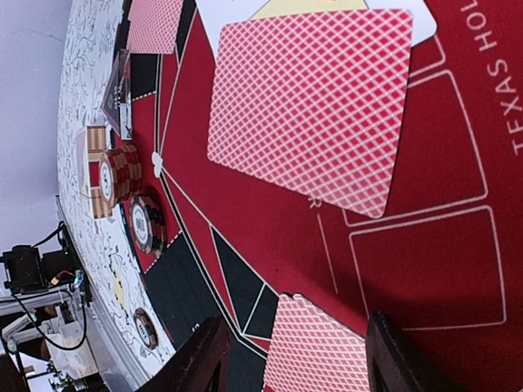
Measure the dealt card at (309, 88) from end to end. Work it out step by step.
Actual size: about 6.3 cm
Endpoints: (295, 191), (320, 13)
Size in pixels = sqrt((320 - 295)^2 + (191 - 13)^2) = 180 px
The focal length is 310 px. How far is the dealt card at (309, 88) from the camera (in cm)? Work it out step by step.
Distance = focal length * actual size / size in pixels = 310 * 6.3 / 180 = 10.8 cm
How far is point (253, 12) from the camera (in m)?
0.115
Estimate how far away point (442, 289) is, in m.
0.078
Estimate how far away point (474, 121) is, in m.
0.070
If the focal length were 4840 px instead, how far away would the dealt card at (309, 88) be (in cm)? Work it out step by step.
Distance = focal length * actual size / size in pixels = 4840 * 6.3 / 180 = 169.4 cm
